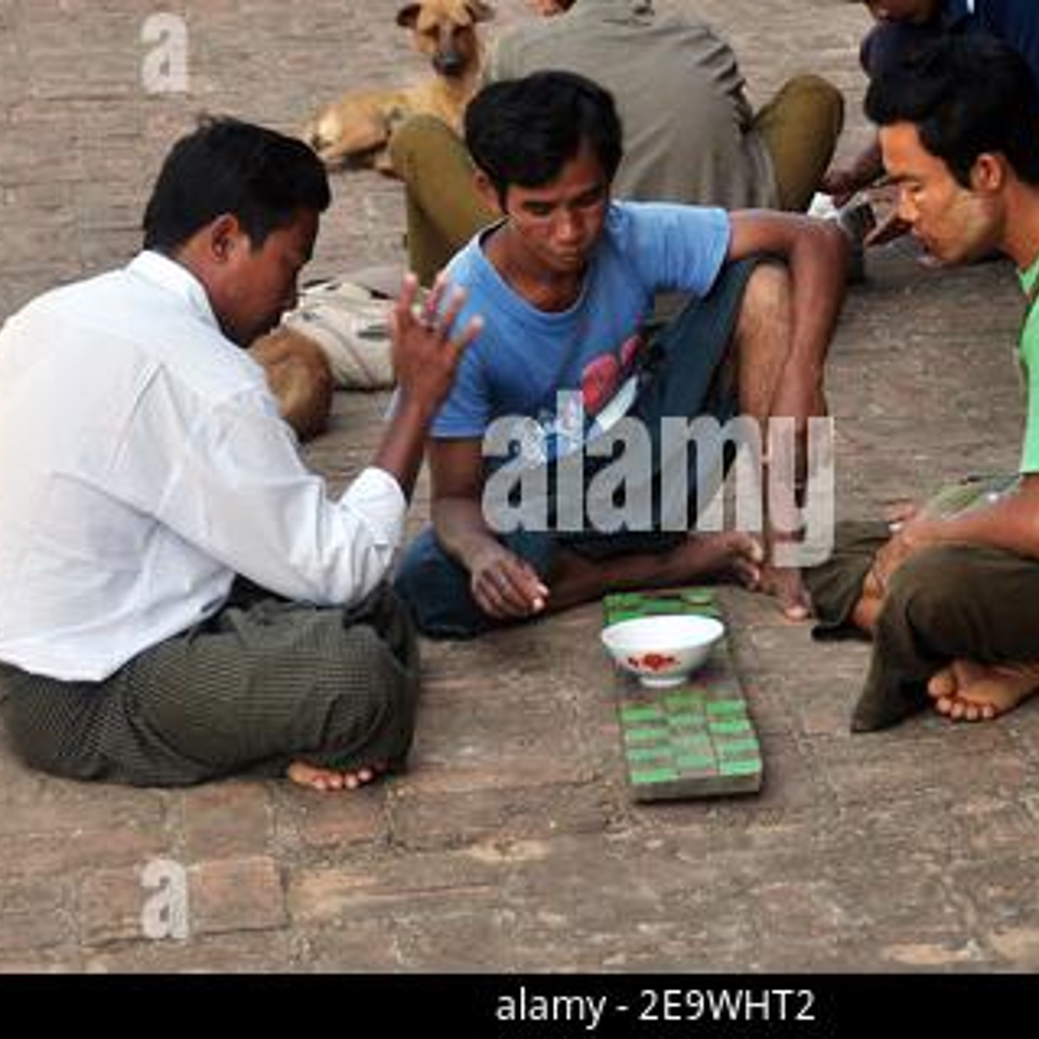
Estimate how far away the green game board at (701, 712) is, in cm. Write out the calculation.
Edges: (670, 590), (700, 799)
Actual span ≈ 36.9 cm
Apparent span = sqrt((700 - 670)^2 + (799 - 590)^2) = 211 px
Focal length ≈ 2700 px
Distance from the camera = focal length * actual span / apparent span = 2700 * 36.9 / 211 = 472.2 cm
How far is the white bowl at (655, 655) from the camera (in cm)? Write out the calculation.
Edges: (600, 636), (724, 636)
Actual span ≈ 22.6 cm
Apparent span = 724 - 600 = 124 px
Distance from the camera = focal length * actual span / apparent span = 2700 * 22.6 / 124 = 492.1 cm
